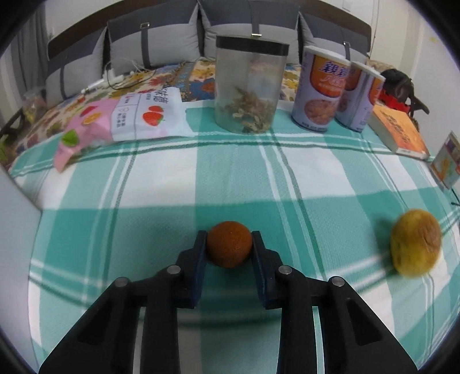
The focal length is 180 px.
Operator: Someone wants to drag the snack bag located at x=121, y=121 to the small round orange fruit located at x=229, y=244. Do they drag it right or left in the picture?
Robot: right
Operator: So to get the small round orange fruit located at x=229, y=244 to the snack bag located at x=121, y=121, are we moving it closer to the camera or farther from the camera?
Robot: farther
Operator: In the image, does the small round orange fruit located at x=229, y=244 appear up or down from the snack bag located at x=121, y=121?
Robot: down
